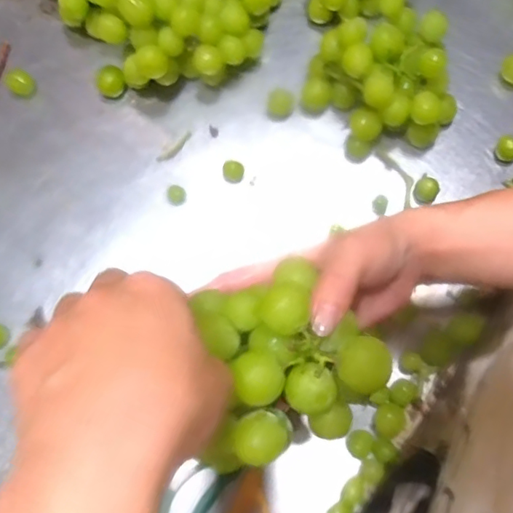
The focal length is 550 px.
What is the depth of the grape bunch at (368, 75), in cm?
49.6
